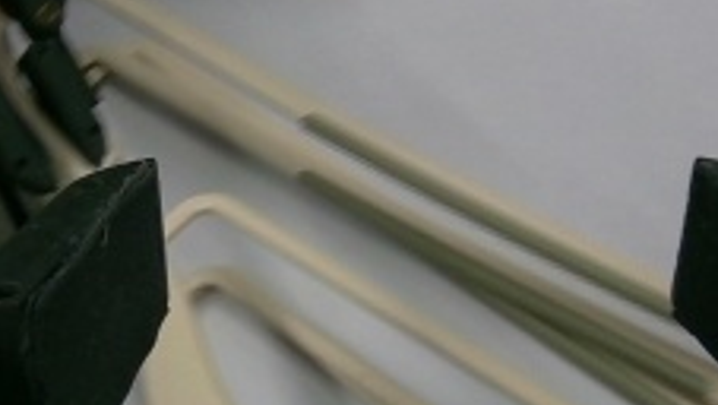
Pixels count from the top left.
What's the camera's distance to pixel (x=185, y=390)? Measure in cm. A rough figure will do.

21 cm.

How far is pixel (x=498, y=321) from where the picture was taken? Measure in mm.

221 mm.

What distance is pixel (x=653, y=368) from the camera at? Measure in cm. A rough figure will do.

21 cm.

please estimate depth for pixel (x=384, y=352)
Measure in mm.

217 mm.

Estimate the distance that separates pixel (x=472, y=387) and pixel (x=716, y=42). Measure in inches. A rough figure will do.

8 in.

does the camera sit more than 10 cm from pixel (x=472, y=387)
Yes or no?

Yes.

